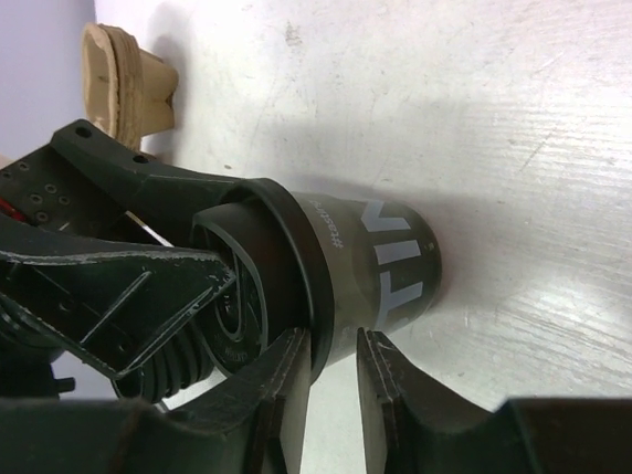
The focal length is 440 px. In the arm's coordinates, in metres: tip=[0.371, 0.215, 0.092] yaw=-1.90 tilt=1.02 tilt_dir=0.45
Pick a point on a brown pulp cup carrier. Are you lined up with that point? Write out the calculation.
Brown pulp cup carrier: at (128, 83)
Going straight down, the gripper lands at: (327, 318)
Gap right in the image ≈ -0.319 m
Gap up in the image ≈ 0.123 m
Image right, in the arm's axes = (cos(yaw), sin(yaw)) = (cos(-1.90), sin(-1.90)) = (-0.323, -0.946)
Image up, in the arm's axes = (-sin(yaw), cos(yaw)) = (0.946, -0.323)
Move = gap right · image right + gap up · image up = -0.319 · (-0.323, -0.946) + 0.123 · (0.946, -0.323) = (0.219, 0.262) m
Target = tip + move = (0.371, 0.215) + (0.219, 0.262) = (0.590, 0.477) m
Distance to move = √(0.219² + 0.262²) = 0.341 m
Lined up (within 0.02 m)? 0.341 ≥ 0.02, so no
